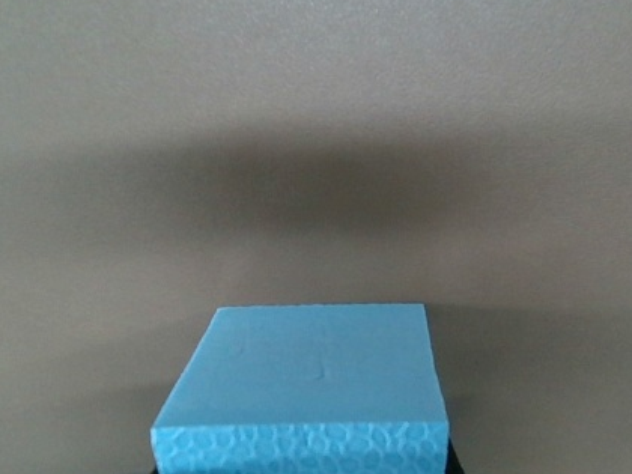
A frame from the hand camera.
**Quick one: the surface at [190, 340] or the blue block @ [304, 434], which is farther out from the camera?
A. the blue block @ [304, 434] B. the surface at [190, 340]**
B

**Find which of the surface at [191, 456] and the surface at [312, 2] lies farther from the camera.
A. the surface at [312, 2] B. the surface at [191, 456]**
A

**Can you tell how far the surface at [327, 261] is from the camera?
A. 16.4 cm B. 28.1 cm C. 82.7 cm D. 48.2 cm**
A

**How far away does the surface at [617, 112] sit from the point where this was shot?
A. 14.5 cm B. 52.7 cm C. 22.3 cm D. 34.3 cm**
A

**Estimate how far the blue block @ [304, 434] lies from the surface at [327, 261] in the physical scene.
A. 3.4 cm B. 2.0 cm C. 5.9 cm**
C

